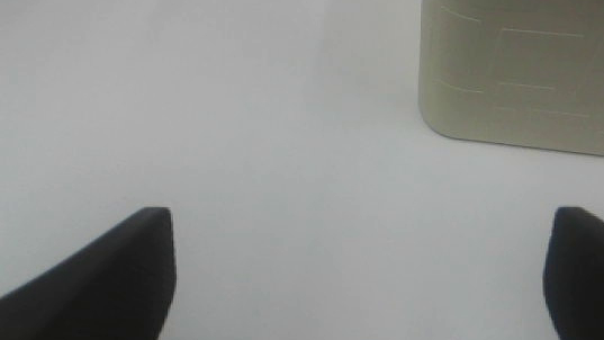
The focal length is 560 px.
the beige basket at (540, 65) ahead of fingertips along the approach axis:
23.2cm
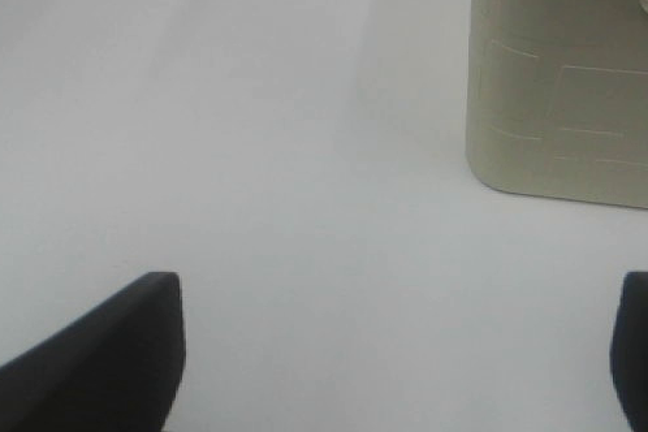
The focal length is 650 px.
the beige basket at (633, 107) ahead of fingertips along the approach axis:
22.8cm
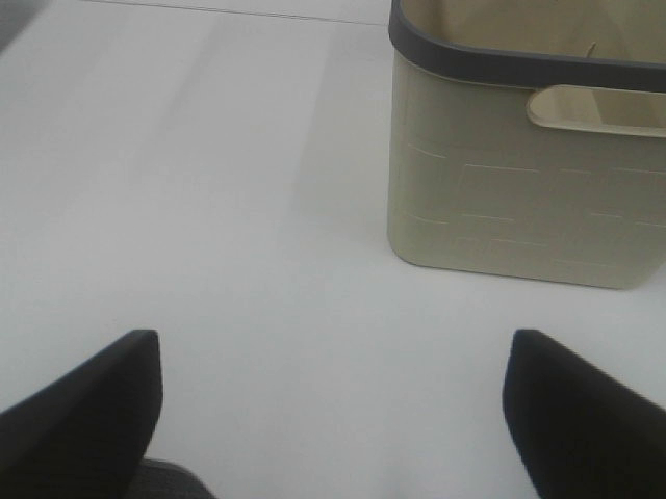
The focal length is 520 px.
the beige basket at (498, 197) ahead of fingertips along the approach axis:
23.1cm
